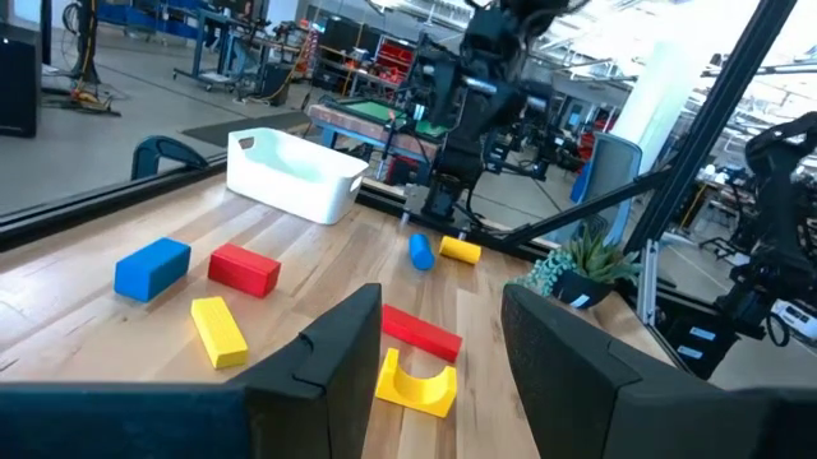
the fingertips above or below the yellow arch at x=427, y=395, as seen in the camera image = above
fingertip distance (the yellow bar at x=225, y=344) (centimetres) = 27
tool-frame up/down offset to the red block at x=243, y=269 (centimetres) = down 11
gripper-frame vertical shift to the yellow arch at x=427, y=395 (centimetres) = down 19
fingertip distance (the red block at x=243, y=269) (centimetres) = 34
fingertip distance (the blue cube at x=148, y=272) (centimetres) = 33
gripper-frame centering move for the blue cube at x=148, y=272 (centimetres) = left 23 / down 9
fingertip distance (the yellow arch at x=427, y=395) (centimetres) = 26
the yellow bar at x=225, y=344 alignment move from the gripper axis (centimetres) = left 15 / down 13
